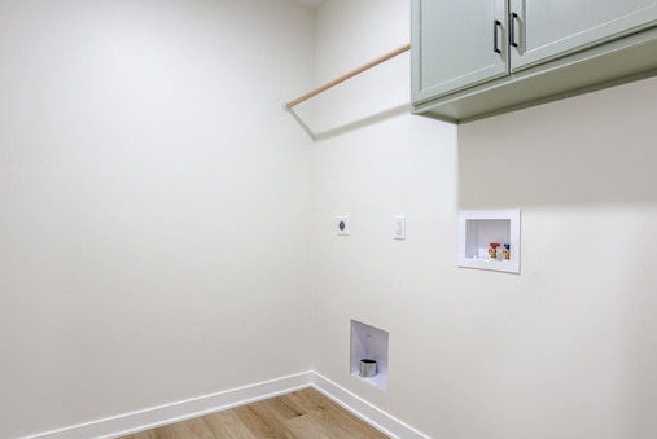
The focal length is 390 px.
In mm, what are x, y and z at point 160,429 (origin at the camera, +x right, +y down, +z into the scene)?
(-938, 1168, 2099)

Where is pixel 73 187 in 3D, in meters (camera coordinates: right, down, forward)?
(-1.29, -0.16, 1.93)

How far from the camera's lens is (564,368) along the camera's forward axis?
1403 millimetres

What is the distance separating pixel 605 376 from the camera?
1300 mm

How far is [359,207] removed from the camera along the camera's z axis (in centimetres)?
235

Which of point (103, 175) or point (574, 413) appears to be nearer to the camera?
point (574, 413)

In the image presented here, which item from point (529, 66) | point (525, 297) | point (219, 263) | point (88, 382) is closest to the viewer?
point (529, 66)

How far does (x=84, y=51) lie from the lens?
1970 mm

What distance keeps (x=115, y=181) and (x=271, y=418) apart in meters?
1.60

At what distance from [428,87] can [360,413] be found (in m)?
1.83

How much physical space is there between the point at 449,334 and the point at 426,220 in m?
0.55

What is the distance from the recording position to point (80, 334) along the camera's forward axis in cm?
194

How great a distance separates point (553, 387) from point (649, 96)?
3.37 feet

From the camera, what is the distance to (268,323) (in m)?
2.56

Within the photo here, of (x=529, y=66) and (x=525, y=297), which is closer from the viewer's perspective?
(x=529, y=66)

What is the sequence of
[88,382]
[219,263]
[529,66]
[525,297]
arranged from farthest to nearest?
[219,263] > [88,382] > [525,297] > [529,66]

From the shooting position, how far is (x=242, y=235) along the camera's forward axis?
2453 millimetres

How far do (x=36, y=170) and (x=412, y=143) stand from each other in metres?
1.86

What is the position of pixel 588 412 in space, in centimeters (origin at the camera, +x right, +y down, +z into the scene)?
(89, 66, 134)

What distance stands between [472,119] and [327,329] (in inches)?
63.4

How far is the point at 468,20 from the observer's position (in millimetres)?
1386

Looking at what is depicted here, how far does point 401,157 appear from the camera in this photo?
2076 mm

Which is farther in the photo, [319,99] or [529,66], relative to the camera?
[319,99]
